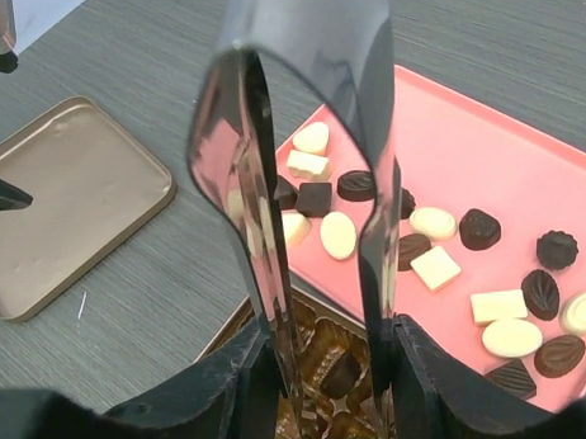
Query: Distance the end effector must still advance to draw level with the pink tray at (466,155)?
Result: 262 mm from the fingertips.
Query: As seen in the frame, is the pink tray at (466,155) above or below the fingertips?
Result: The pink tray at (466,155) appears above the fingertips in the frame.
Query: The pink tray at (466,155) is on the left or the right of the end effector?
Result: Going by the photo, right.
